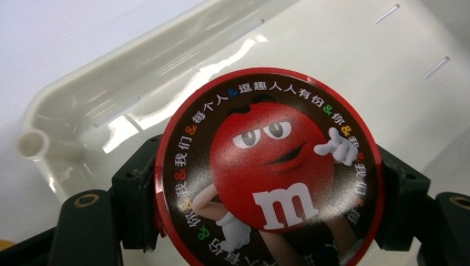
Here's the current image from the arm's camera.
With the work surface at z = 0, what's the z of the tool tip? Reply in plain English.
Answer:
The drop is 2.3 in.
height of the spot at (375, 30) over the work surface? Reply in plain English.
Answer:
Its height is 0.0 in.
